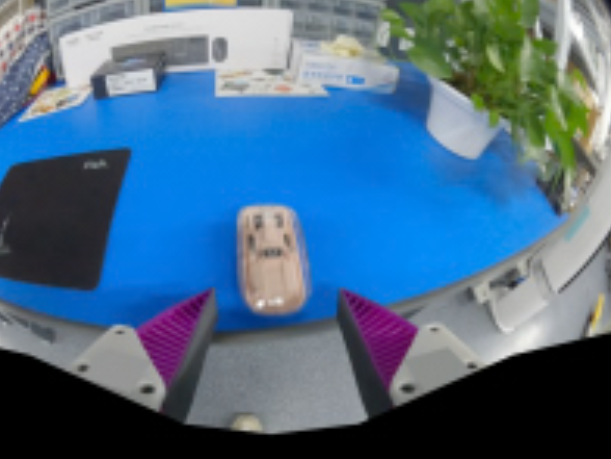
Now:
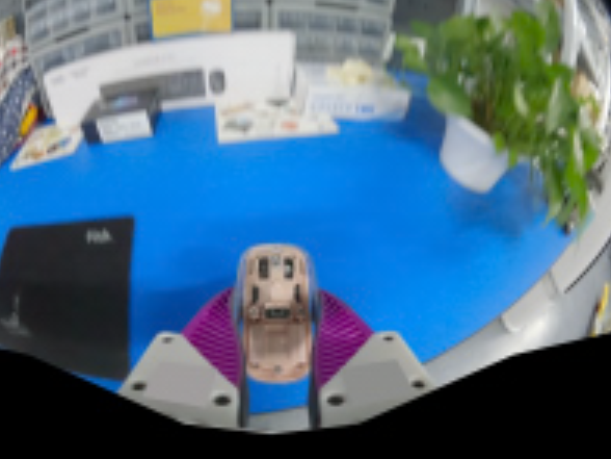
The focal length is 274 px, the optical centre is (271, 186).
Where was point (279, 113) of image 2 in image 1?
[274, 79]
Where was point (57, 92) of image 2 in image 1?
[71, 52]
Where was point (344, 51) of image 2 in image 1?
[339, 31]
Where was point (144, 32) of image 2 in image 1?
[157, 4]
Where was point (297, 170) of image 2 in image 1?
[286, 121]
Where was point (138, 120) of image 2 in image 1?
[145, 76]
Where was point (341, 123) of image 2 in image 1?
[332, 90]
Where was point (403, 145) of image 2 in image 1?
[390, 112]
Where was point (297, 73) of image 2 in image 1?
[294, 46]
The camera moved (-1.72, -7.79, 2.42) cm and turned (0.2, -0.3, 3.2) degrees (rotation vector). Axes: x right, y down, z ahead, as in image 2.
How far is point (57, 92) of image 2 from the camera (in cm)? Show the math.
Match in image 1: (71, 52)
Lens distortion: too large to triangulate
Depth by eye ≈ 41.8 cm
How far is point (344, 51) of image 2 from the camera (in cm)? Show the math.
Match in image 1: (339, 31)
Lens distortion: too large to triangulate
Depth by eye ≈ 56.3 cm
